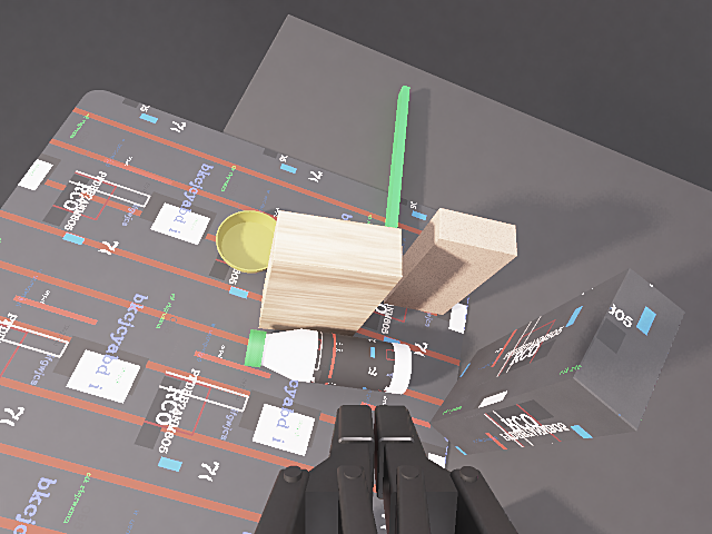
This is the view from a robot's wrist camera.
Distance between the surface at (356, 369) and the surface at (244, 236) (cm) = 17.0
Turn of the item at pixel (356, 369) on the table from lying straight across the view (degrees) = 5
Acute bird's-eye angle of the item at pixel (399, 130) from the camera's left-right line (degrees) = 83
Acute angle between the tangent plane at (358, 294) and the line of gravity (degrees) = 0
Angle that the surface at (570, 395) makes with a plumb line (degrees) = 0
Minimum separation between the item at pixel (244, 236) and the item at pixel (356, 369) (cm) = 5.7
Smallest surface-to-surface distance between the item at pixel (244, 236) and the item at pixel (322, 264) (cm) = 1.3
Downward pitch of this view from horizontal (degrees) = 61
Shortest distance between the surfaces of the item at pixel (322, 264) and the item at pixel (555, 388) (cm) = 10.3
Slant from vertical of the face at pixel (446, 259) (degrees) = 0
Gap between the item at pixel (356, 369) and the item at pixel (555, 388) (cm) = 3.8
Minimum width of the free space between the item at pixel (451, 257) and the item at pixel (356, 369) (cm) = 4.6
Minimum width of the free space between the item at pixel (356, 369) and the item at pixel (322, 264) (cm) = 0.5
